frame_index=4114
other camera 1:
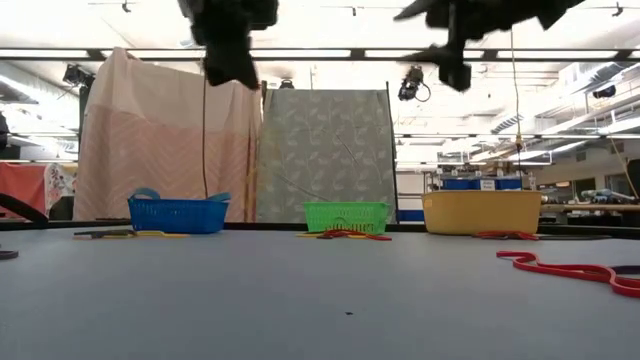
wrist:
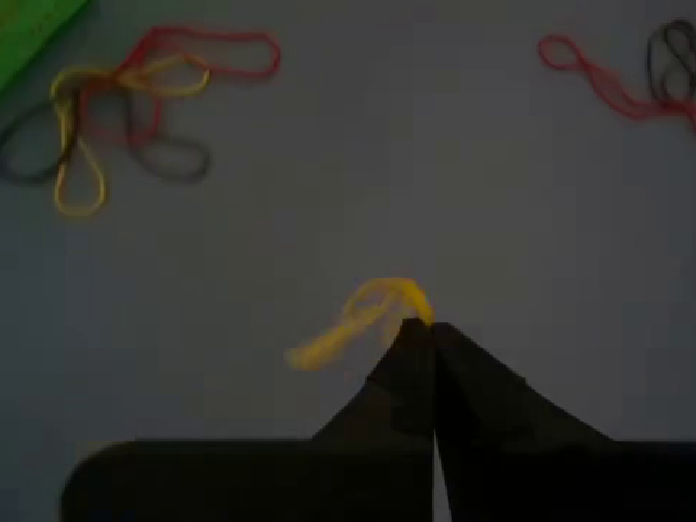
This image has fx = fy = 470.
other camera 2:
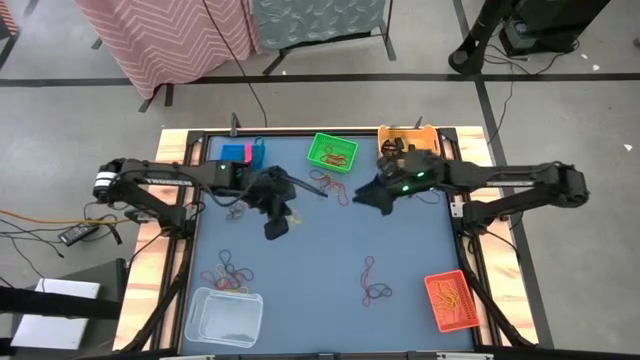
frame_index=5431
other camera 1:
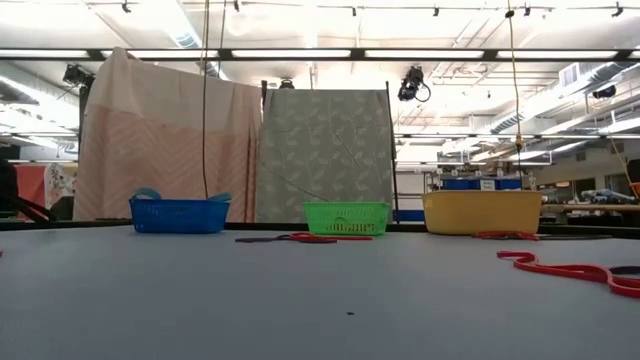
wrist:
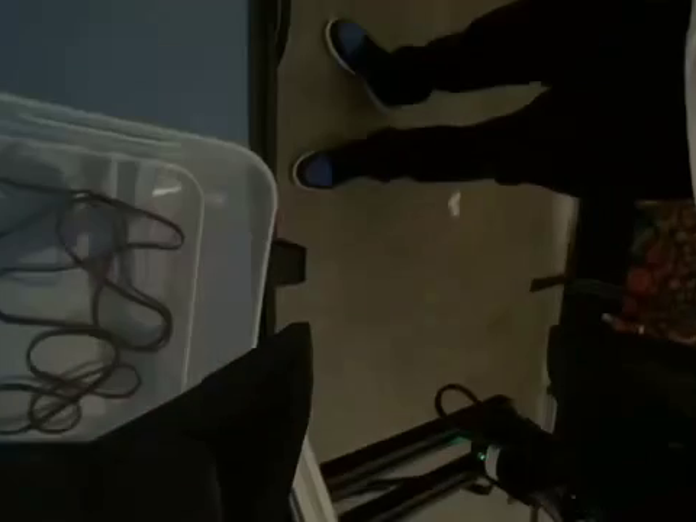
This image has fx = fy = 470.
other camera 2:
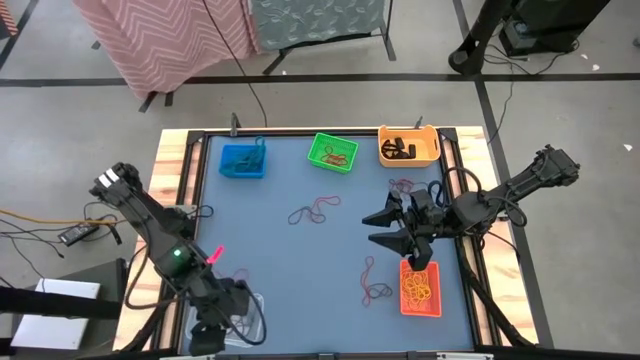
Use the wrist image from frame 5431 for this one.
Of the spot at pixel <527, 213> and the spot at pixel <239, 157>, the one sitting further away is the spot at pixel <527, 213>.
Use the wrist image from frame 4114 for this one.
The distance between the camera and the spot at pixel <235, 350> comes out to 0.276m.
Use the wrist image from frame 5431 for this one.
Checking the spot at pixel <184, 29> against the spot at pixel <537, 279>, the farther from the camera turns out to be the spot at pixel <537, 279>.
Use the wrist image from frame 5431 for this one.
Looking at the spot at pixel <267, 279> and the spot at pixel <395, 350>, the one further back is the spot at pixel <395, 350>.
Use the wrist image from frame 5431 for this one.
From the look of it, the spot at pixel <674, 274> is 1.267m from the camera.
